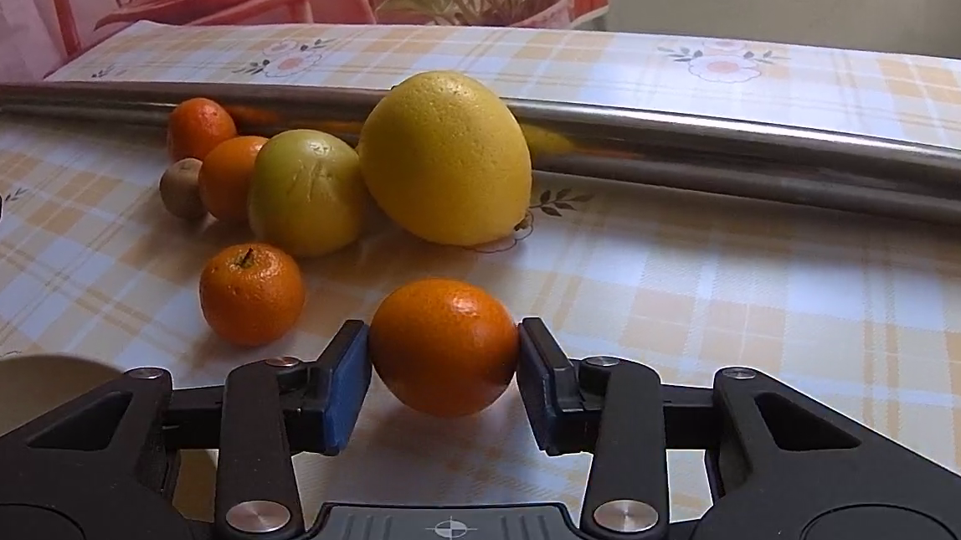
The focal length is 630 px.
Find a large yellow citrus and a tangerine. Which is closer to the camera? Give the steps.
Large yellow citrus: at (446, 162), depth ≈ 19.1 cm
Tangerine: at (441, 340), depth ≈ 12.3 cm
Comparison: 12.3 < 19.1
Closer: tangerine
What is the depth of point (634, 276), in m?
0.192
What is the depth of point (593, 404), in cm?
9.5
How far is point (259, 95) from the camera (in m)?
0.294
